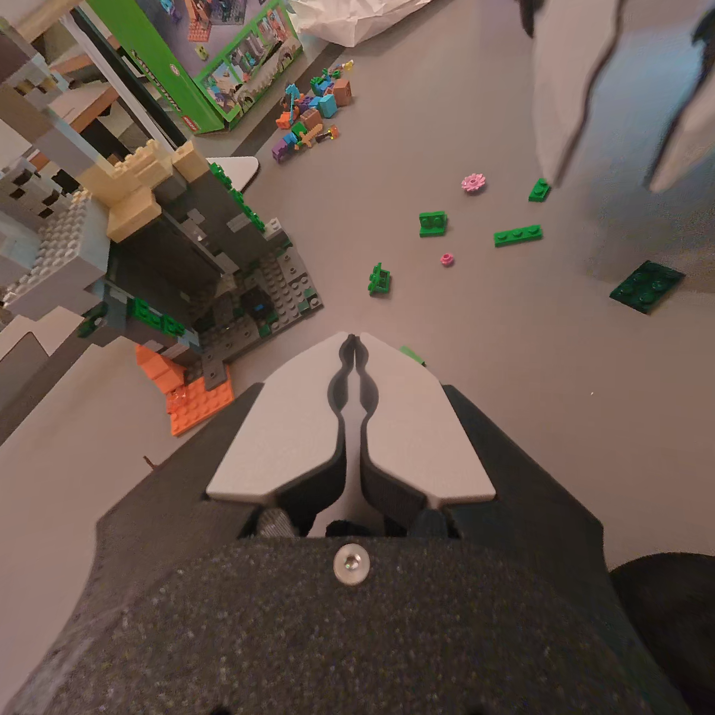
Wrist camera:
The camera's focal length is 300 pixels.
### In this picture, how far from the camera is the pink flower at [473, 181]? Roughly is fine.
~0.20 m

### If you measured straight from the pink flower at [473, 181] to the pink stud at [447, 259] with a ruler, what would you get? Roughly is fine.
~0.07 m

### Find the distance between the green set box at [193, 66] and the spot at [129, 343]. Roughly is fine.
~0.34 m

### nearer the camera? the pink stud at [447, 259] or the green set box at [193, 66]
The pink stud

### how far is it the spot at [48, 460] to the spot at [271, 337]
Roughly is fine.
~0.21 m

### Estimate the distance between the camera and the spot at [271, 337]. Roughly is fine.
~0.21 m

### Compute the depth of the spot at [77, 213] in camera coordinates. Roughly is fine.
~0.17 m

